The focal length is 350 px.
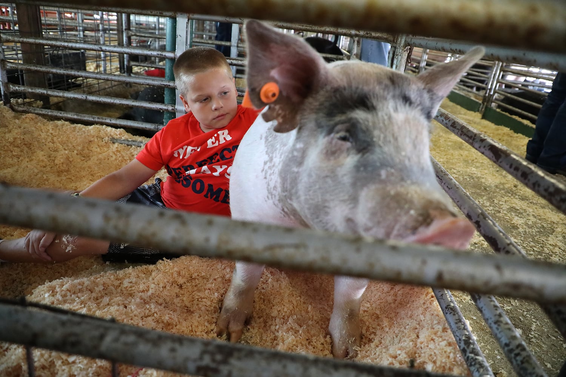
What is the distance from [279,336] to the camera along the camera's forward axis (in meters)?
1.52

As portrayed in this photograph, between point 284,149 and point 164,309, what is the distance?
907 mm

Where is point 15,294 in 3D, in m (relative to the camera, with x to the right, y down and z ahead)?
(-1.34, 0.53, 1.75)

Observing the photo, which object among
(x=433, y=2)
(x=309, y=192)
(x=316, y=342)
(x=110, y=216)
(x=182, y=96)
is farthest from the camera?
(x=182, y=96)

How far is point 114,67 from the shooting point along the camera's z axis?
7.84 m

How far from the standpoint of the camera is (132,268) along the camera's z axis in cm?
180

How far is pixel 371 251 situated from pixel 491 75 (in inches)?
279

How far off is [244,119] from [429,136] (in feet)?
3.72

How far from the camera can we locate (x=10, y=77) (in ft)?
14.9

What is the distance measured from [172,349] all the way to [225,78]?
1503mm

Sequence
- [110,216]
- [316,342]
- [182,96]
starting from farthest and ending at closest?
[182,96], [316,342], [110,216]

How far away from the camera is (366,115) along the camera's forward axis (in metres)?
1.02

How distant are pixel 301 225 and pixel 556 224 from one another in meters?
2.86

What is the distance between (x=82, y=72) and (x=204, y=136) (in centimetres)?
203

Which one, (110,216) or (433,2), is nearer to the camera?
(433,2)

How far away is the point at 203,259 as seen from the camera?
6.30 ft

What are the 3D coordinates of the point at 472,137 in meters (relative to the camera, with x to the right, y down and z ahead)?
(0.78, -0.21, 1.43)

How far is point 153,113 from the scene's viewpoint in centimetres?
383

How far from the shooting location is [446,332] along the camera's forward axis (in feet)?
4.60

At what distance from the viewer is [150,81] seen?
10.0 feet

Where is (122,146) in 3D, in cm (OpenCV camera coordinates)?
(-149, -39, 325)

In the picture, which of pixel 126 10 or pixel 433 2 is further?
pixel 126 10

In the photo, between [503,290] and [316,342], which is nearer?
[503,290]
